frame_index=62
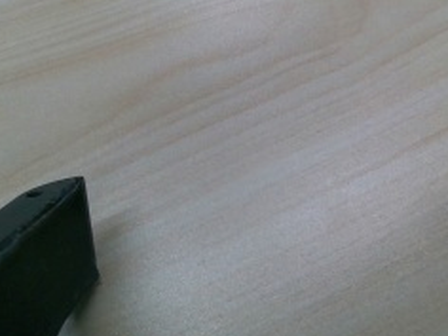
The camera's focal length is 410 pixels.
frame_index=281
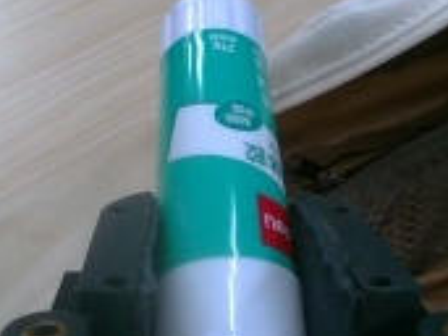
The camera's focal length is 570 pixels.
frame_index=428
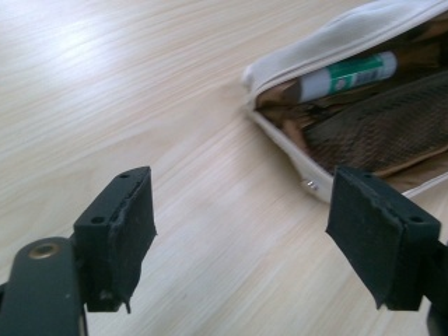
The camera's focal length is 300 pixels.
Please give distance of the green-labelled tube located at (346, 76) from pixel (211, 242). 15 centimetres
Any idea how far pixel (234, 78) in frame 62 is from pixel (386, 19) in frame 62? 5 centimetres
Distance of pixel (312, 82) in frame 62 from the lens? 12 centimetres
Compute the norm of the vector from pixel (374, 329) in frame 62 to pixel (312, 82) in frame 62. 7 centimetres
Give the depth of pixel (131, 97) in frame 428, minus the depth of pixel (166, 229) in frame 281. 12 centimetres
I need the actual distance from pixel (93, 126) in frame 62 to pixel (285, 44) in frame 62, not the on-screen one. 6 centimetres
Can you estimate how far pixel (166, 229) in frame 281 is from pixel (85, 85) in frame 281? 18 centimetres
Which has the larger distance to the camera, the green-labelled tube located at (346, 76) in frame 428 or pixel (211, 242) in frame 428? the green-labelled tube located at (346, 76) in frame 428
